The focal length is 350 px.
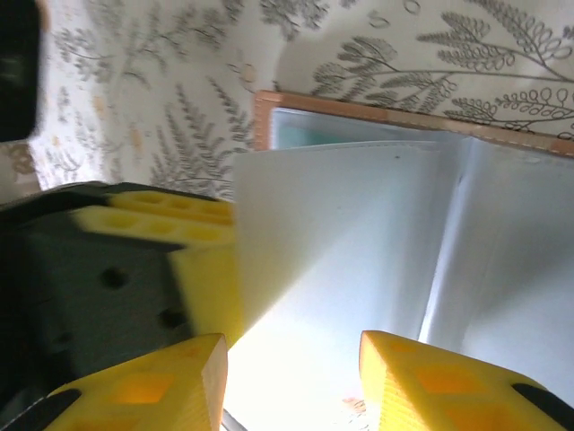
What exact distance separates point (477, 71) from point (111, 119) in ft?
0.812

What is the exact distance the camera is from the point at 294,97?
0.441 ft

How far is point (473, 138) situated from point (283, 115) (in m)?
0.072

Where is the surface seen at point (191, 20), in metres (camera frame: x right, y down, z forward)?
(-0.046, -0.091, 0.163)

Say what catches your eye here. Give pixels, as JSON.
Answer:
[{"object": "raised translucent sleeve page", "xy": [341, 224]}]

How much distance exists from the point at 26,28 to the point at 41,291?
0.077 meters

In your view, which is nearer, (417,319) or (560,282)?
(560,282)

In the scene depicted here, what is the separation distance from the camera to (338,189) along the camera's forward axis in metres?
0.102

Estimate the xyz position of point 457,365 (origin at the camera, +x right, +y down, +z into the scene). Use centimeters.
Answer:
(3.4, 3.0, 7.0)

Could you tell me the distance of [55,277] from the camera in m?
0.088

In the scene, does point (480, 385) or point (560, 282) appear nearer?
point (480, 385)

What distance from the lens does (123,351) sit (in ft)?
0.310

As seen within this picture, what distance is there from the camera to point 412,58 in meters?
0.101

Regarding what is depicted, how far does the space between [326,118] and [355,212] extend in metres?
0.040

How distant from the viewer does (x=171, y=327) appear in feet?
0.306

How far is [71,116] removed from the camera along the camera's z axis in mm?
314

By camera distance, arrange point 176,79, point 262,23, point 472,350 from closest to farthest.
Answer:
point 472,350 → point 262,23 → point 176,79

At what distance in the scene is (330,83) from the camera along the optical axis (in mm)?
122
